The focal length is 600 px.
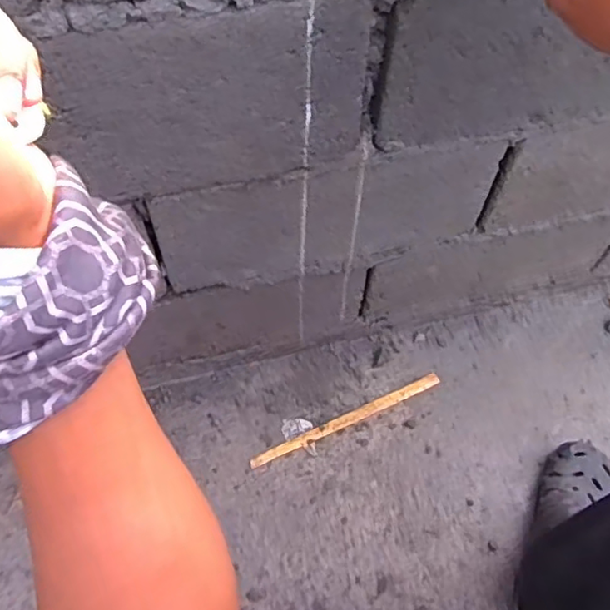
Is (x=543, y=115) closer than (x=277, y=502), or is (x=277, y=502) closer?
(x=543, y=115)

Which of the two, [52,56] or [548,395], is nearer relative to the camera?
[52,56]

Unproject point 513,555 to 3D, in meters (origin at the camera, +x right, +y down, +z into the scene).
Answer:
(0.307, 0.368, 0.893)

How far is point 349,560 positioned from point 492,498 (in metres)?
0.242

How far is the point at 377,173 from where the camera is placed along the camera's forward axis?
0.658m

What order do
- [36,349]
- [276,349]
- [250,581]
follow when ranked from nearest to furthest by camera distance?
[36,349], [250,581], [276,349]

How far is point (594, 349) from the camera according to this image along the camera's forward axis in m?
1.066

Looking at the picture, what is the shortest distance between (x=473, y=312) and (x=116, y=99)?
76.7cm

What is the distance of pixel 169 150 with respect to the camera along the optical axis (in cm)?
54.1

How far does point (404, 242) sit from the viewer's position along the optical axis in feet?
2.616

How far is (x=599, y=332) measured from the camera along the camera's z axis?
1079 millimetres

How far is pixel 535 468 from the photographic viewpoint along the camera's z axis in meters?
0.958

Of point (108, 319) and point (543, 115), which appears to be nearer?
point (108, 319)

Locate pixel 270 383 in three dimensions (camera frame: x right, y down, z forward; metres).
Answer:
(-0.059, 0.131, 1.008)

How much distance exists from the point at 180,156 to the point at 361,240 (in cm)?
28.8

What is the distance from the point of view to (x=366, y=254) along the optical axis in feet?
2.625

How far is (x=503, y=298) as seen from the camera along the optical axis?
1053 millimetres

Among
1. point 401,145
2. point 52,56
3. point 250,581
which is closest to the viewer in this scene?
point 52,56

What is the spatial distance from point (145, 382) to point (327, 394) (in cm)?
29.6

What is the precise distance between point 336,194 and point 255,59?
0.216 meters

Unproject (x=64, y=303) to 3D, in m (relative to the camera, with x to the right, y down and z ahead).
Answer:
(-0.086, -0.001, 0.213)

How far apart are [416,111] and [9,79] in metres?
0.441

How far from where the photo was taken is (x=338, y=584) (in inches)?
34.19
